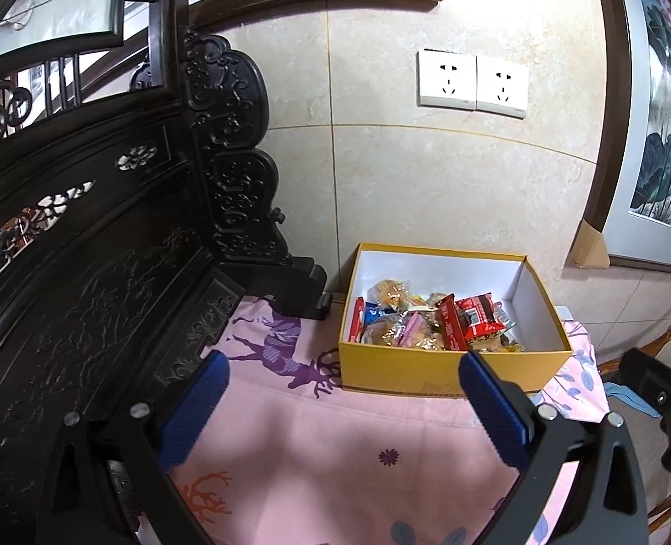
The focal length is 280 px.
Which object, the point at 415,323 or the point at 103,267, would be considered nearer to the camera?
the point at 103,267

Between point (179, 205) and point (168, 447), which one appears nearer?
point (168, 447)

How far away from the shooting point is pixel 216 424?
13.76 inches

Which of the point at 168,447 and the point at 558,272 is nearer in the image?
the point at 168,447

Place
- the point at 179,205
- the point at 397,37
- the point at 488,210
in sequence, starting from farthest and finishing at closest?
the point at 488,210
the point at 179,205
the point at 397,37

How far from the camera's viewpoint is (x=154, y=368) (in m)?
0.309

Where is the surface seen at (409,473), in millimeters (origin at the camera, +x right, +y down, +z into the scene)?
(93, 258, 286)

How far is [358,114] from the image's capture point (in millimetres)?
371

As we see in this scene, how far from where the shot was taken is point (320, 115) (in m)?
0.380

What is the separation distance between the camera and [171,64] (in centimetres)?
25.9

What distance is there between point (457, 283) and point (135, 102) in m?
0.596

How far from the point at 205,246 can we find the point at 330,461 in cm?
38.9

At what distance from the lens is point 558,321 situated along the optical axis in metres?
0.315

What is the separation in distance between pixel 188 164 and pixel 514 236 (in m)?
0.562

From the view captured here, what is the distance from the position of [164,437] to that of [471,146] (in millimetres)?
464

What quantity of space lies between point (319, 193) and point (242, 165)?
14.5cm

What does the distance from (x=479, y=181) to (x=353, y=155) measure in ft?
0.675

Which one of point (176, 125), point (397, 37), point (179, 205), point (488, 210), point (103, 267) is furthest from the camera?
point (488, 210)

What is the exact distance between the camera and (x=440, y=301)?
443 mm

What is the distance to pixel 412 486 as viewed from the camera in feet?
0.887

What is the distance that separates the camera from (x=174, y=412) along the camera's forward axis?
0.068 m

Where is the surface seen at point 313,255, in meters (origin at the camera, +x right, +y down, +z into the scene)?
(-0.042, -0.034, 0.542)

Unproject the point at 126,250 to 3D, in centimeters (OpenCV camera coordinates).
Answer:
(-25.5, -2.6, 27.3)
